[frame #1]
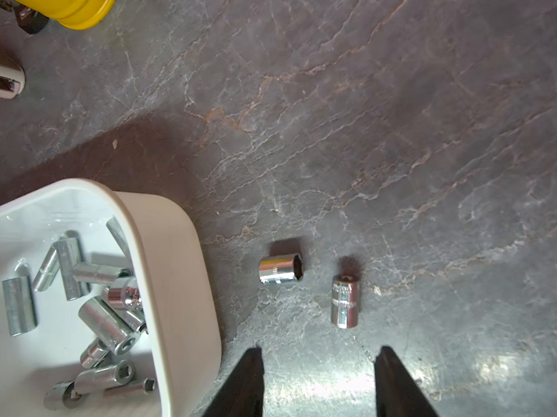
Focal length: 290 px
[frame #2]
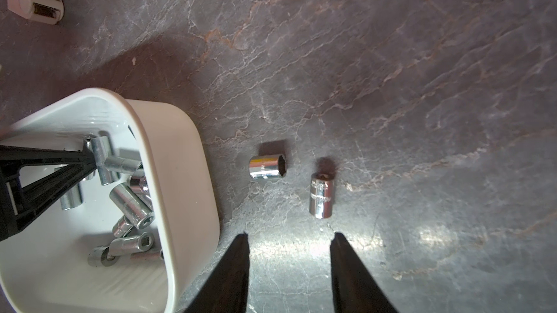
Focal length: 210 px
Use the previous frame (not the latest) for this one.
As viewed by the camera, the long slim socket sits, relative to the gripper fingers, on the left.
